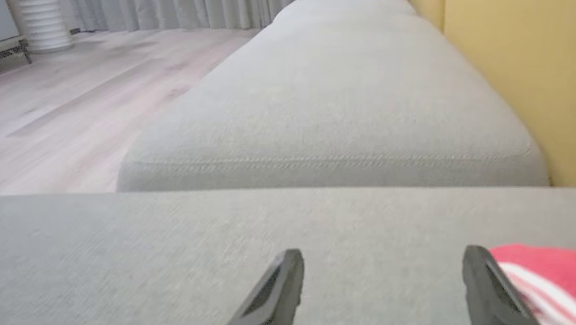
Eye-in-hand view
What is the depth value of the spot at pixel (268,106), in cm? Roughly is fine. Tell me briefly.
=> From the viewpoint of this photo, the spot at pixel (268,106) is 58 cm away.
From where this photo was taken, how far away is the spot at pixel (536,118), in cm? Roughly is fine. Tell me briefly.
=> The z-distance from the camera to the spot at pixel (536,118) is 55 cm.
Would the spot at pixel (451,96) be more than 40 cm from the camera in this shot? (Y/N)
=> Y.
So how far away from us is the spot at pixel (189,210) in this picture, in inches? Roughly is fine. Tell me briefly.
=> Relative to the camera, the spot at pixel (189,210) sits at a depth of 13 in.
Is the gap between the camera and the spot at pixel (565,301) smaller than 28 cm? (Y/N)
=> Y.
